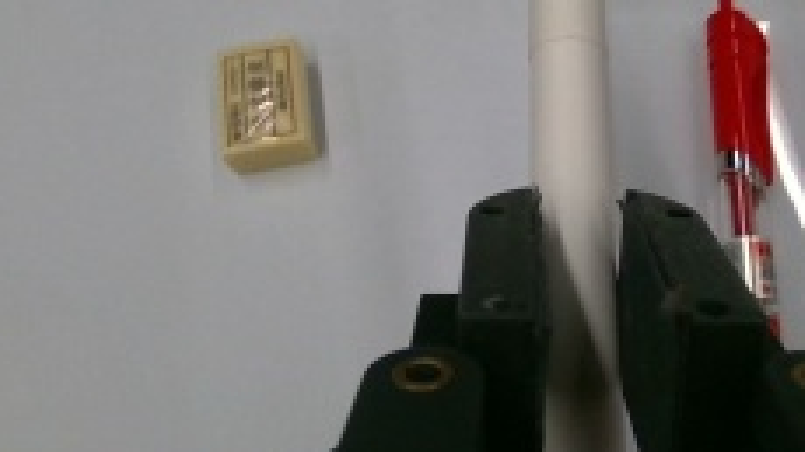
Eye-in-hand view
The physical width of the eraser at (271, 138) comes out to 2.3 cm.
From the lens, the red pen at (733, 33) is about 20.6 cm away.
In the real world, the longest dimension of the eraser at (271, 138) is about 3.5 cm.
